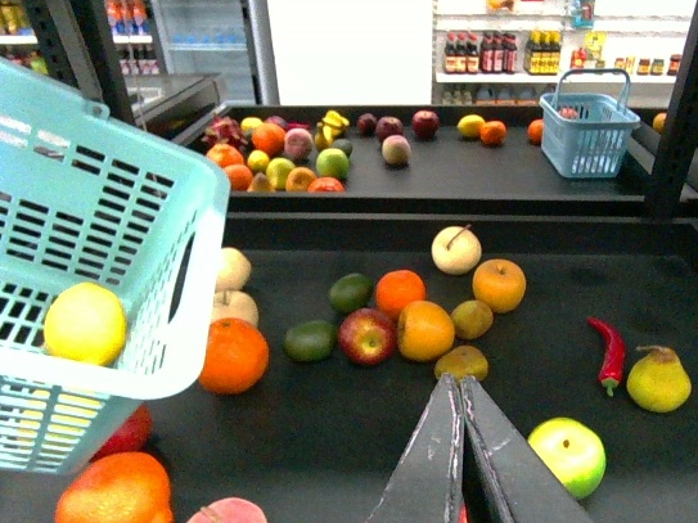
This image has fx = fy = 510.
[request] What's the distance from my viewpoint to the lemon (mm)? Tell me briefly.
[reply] Approximately 487 mm.
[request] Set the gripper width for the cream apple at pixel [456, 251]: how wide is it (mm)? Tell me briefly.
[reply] Looks like 90 mm.
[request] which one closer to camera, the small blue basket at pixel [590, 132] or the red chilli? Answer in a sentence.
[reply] The red chilli is closer to the camera.
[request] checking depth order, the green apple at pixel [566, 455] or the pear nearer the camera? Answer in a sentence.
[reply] That's the green apple.
